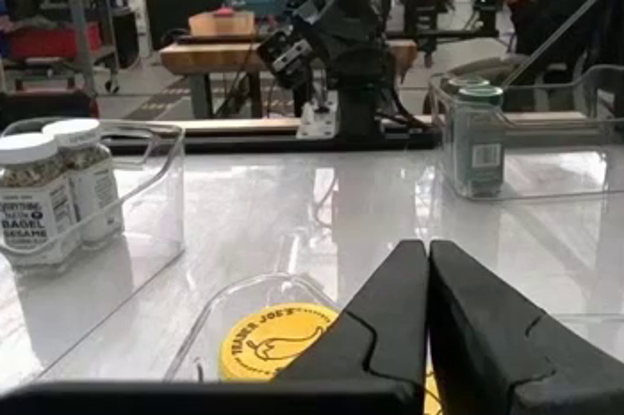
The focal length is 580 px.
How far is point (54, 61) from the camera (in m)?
3.978
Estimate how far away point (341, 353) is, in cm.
6.3
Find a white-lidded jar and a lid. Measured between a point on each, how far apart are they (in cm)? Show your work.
White-lidded jar: pixel (86, 157), depth ≈ 49.3 cm
Lid: pixel (27, 146), depth ≈ 44.9 cm
Offset across the image ≈ 2.6 cm
Depth offset = 49.3 − 44.9 = 4.4 cm
Distance = √(offset across the image² + depth offset²) = √(2.6² + 4.4²) = 5.1 cm
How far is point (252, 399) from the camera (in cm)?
3.4
